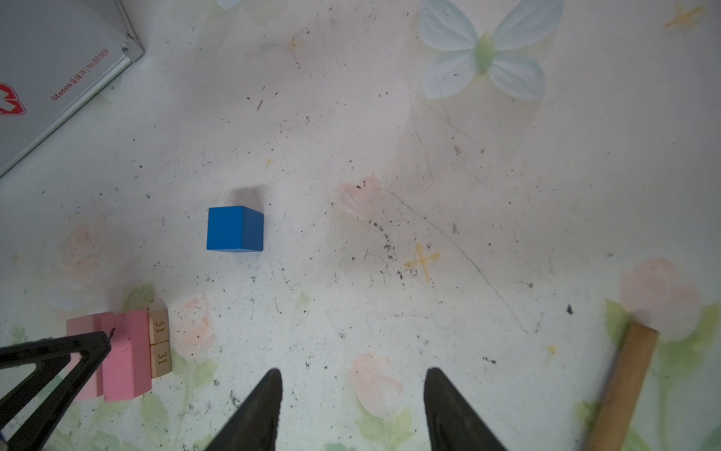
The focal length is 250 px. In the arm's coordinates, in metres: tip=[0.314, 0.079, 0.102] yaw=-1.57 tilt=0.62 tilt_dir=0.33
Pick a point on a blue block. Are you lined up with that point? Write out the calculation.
Blue block: at (234, 223)
Where the gripper would land if lowered straight down: (379, 326)
Offset right in the picture ≈ -0.102 m
Offset up in the picture ≈ 0.071 m
Picture right, in the arm's axes = (cos(yaw), sin(yaw)) = (cos(-1.57), sin(-1.57)) = (0.001, -1.000)
Picture up, in the arm's axes = (-sin(yaw), cos(yaw)) = (1.000, 0.001)
Move = offset right × picture right + offset up × picture up = -0.102 × (0.001, -1.000) + 0.071 × (1.000, 0.001) = (0.071, 0.102) m
New position = tip + move = (0.314, 0.079) + (0.071, 0.102) = (0.385, 0.181) m
Length of the move = √(0.071² + 0.102²) = 0.124 m
Lined up (within 0.02 m)? 0.124 ≥ 0.02, so no
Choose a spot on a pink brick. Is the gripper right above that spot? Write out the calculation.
Pink brick: at (126, 365)
Where the gripper would land if lowered straight down: (379, 326)
Offset right in the picture ≈ -0.189 m
Offset up in the picture ≈ -0.027 m
Picture right, in the arm's axes = (cos(yaw), sin(yaw)) = (cos(-1.57), sin(-1.57)) = (0.001, -1.000)
Picture up, in the arm's axes = (-sin(yaw), cos(yaw)) = (1.000, 0.001)
Move = offset right × picture right + offset up × picture up = -0.189 × (0.001, -1.000) + (-0.027) × (1.000, 0.001) = (-0.027, 0.189) m
New position = tip + move = (0.314, 0.079) + (-0.027, 0.189) = (0.287, 0.268) m
Length of the move = √((-0.027)² + 0.189²) = 0.191 m
Lined up (within 0.02 m)? 0.191 ≥ 0.02, so no
